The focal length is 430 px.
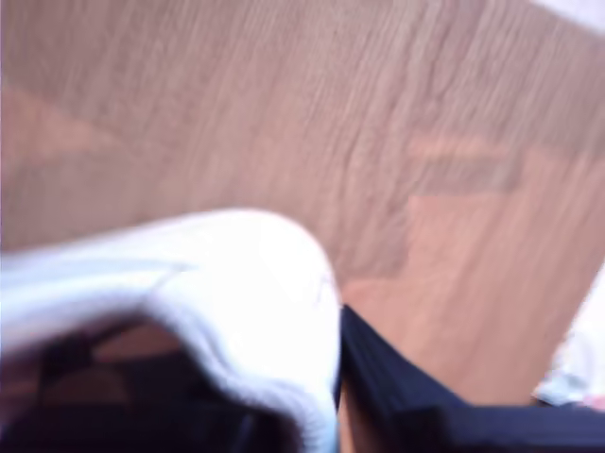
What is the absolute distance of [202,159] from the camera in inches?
6.45

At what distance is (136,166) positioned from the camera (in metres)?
0.16

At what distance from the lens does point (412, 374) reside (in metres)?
0.09

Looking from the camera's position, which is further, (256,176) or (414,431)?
(256,176)

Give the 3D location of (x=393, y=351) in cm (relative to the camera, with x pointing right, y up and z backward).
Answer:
(2.0, -2.9, -10.0)

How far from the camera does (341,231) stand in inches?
7.04

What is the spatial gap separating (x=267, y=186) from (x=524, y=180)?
0.347ft

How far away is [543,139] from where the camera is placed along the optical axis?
177 millimetres

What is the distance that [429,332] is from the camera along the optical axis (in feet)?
0.61

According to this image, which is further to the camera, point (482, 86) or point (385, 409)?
point (482, 86)

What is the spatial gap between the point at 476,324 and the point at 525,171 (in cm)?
6.8

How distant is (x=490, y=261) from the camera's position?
183mm

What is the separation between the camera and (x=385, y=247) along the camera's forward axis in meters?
0.18

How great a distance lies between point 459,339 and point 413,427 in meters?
0.13

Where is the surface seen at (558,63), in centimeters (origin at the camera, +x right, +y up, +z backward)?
(10.1, 6.6, -17.4)

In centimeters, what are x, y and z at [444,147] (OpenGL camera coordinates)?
(5.6, 3.3, -17.7)

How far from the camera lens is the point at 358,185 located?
0.18m

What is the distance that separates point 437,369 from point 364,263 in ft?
0.20

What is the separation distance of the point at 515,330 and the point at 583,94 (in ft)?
0.34

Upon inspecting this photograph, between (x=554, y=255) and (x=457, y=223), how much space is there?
45 millimetres

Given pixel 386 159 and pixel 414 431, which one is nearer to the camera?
pixel 414 431
